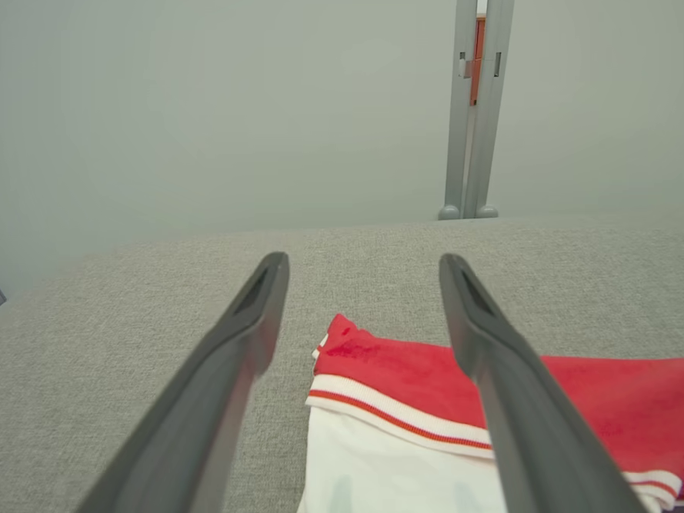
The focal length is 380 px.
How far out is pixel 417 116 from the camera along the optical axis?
621 millimetres

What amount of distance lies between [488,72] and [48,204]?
0.835 metres

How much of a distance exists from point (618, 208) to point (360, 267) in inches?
24.94

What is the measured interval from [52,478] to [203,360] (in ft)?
0.654

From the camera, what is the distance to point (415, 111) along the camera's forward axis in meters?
0.617

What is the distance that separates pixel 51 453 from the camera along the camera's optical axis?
0.677 ft

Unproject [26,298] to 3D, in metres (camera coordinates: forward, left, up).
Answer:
(0.353, 0.296, -0.040)

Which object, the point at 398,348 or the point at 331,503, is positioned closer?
the point at 331,503

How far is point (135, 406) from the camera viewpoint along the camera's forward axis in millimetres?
226

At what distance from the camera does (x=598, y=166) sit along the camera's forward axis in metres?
0.644

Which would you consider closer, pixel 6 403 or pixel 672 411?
pixel 672 411

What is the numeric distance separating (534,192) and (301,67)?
1.534 ft

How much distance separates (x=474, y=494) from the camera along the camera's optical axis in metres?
0.156

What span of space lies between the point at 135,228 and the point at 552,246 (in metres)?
0.731

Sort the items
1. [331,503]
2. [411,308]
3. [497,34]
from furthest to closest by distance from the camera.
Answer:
[497,34] → [411,308] → [331,503]

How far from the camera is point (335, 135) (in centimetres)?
64.2

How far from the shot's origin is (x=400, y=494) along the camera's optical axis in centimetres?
15.7

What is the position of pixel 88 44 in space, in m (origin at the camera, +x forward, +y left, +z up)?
(0.574, 0.398, 0.332)

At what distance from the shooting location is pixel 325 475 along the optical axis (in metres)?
0.164

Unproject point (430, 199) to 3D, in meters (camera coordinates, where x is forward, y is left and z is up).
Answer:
(0.704, -0.169, 0.109)

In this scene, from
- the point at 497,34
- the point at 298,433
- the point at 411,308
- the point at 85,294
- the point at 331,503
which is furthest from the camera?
the point at 497,34

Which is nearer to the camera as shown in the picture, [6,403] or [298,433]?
[298,433]

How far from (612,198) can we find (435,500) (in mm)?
730
